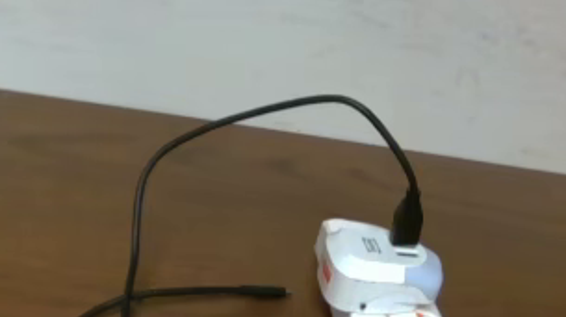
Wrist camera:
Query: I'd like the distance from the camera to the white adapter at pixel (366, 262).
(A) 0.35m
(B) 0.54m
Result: (A)
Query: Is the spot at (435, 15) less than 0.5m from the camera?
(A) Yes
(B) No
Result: (B)
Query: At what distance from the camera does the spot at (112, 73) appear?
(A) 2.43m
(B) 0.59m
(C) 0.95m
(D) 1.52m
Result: (B)
